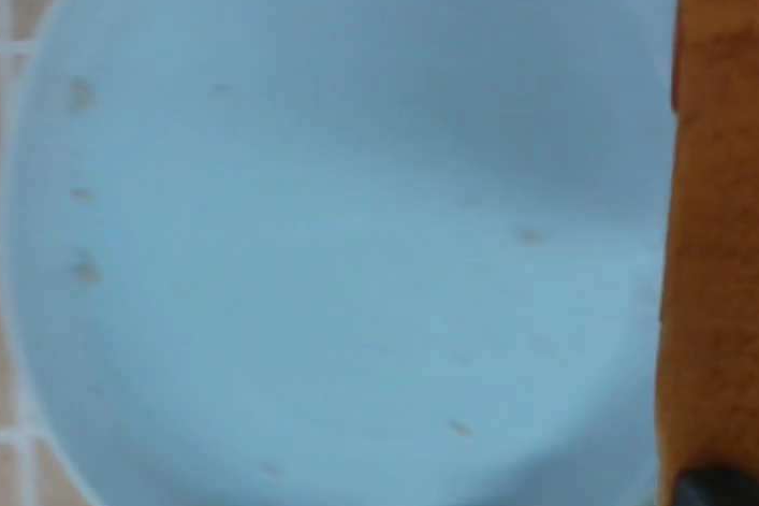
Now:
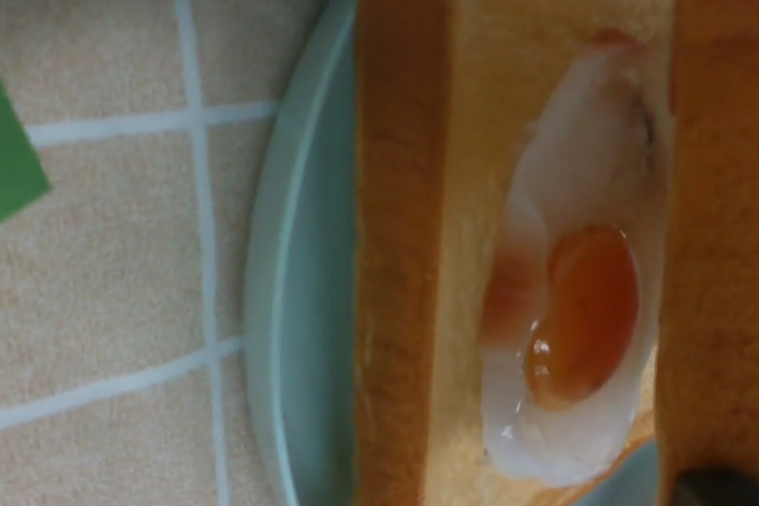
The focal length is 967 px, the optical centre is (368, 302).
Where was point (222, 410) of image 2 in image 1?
out of view
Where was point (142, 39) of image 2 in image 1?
out of view
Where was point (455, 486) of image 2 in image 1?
out of view
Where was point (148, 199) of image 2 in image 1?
out of view
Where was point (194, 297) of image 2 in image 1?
out of view
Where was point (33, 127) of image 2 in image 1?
out of view
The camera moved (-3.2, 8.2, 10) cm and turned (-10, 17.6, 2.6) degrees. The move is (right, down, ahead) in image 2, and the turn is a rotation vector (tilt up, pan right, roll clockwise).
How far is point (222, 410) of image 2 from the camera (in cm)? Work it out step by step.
Same point in image 1: out of view, so can't triangulate
Estimated depth ≈ 16.8 cm
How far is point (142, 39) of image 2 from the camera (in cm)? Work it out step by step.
Same point in image 1: out of view, so can't triangulate
Estimated depth ≈ 14.5 cm
